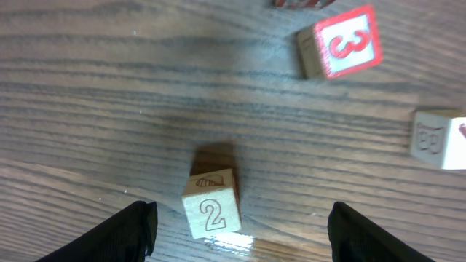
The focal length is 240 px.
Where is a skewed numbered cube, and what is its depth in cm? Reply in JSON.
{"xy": [340, 46], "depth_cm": 11.9}
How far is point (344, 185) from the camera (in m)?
0.17
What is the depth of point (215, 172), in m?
0.16
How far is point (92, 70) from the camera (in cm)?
14.9
